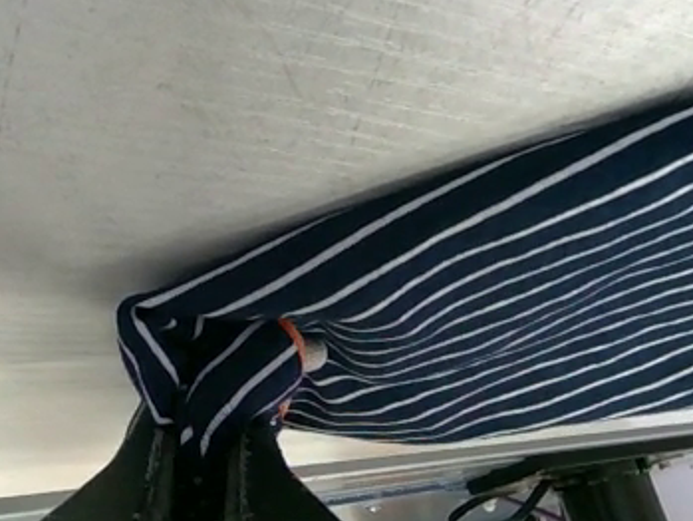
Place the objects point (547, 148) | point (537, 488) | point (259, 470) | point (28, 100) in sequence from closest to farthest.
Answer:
1. point (28, 100)
2. point (259, 470)
3. point (547, 148)
4. point (537, 488)

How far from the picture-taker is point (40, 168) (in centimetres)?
9.3

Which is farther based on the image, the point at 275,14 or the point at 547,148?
the point at 547,148

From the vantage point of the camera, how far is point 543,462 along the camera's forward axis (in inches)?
19.54

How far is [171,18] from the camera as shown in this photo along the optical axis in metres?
0.078

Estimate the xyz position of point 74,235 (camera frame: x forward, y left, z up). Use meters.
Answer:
(0.109, 0.039, 0.004)

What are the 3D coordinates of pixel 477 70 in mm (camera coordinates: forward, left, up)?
(102, -16, 23)

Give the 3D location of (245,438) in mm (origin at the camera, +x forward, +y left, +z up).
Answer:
(117, 15, -27)

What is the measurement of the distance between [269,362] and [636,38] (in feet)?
0.230

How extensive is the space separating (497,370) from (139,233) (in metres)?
0.094

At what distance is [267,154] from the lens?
0.105m

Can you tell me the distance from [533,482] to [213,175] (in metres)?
0.462

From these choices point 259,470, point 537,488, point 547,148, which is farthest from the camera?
point 537,488

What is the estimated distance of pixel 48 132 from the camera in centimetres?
8.8

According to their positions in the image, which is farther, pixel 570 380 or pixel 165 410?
pixel 570 380

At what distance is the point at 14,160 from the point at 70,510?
4.2 cm

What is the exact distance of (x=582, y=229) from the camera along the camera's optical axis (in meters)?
0.133

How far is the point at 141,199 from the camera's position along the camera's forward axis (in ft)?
0.347

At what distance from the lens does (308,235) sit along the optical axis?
4.90 inches

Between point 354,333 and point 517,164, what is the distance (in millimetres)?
42

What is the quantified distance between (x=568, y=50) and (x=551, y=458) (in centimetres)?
43.3

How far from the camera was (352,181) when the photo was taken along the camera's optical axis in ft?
0.386

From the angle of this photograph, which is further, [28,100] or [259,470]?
[259,470]
